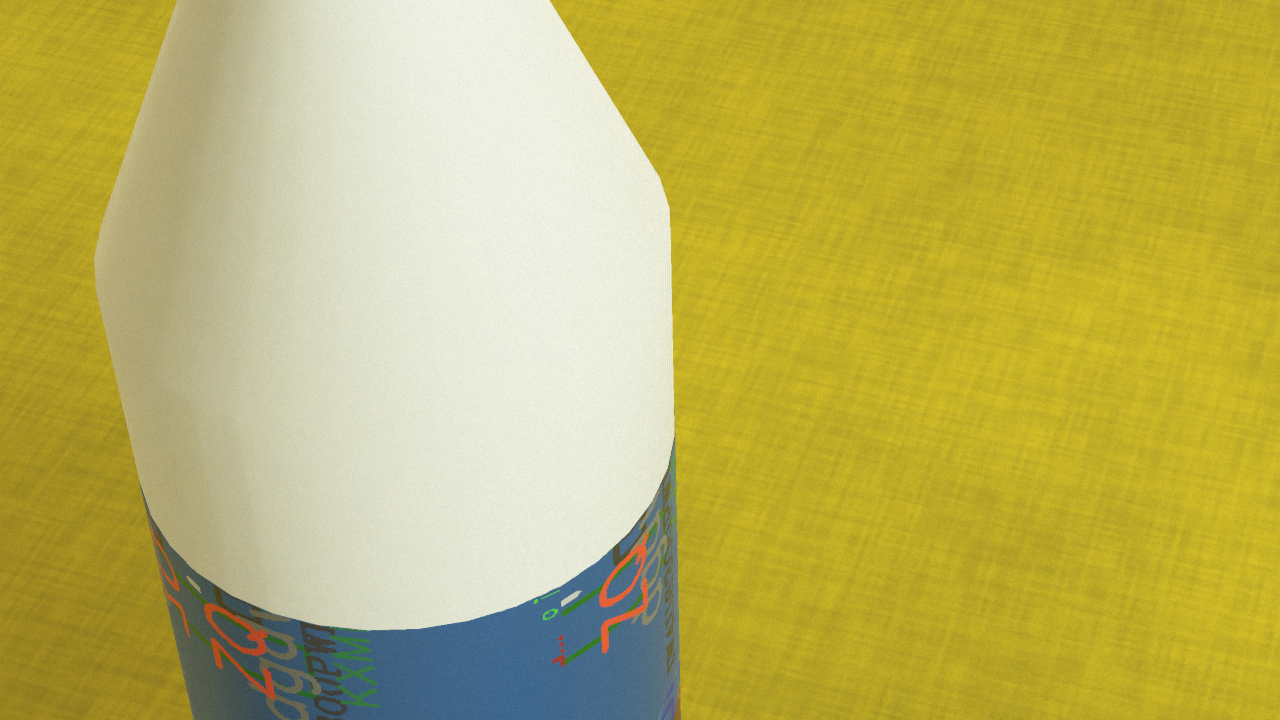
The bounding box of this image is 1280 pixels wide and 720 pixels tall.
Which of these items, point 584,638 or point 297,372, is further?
point 584,638

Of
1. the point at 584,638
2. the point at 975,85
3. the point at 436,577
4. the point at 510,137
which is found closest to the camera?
the point at 510,137

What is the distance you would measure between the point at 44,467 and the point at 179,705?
0.259ft

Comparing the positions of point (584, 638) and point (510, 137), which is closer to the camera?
point (510, 137)

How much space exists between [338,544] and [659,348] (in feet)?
0.162

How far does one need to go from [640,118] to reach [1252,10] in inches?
6.70

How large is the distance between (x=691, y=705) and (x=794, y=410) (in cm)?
8.8

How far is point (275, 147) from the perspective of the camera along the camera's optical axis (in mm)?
296

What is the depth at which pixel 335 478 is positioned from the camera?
0.312 metres

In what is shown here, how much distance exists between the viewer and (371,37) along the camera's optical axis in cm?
29.0

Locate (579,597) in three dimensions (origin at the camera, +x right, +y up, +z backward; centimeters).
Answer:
(-0.8, -3.2, -34.1)

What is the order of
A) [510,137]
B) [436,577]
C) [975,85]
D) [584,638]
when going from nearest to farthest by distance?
[510,137] < [436,577] < [584,638] < [975,85]

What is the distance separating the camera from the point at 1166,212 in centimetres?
62.1

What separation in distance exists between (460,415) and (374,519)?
2.0 cm

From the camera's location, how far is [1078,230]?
2.023ft

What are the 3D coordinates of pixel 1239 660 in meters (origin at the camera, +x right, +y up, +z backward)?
(0.123, -0.061, -0.517)

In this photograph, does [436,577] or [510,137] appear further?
[436,577]

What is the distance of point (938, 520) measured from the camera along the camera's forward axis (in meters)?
0.548

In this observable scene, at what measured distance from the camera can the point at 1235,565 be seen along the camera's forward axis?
0.536 m

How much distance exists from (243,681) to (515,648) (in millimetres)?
40

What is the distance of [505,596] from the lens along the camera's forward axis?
33.2 cm

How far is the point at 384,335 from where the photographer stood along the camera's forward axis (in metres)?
0.302

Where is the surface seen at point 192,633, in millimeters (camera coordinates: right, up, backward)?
(-63, -38, -354)
